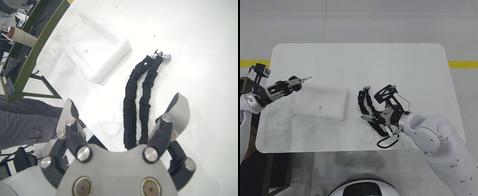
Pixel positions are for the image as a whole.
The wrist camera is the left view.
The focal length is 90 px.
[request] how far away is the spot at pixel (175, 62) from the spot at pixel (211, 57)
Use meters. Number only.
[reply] 0.084
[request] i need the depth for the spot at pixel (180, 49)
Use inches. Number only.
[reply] 9.2
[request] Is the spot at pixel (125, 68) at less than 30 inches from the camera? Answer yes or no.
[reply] yes
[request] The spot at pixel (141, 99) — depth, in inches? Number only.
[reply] 9.2
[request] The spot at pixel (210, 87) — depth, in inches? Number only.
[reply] 8.0
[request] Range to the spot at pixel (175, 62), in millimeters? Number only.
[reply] 233
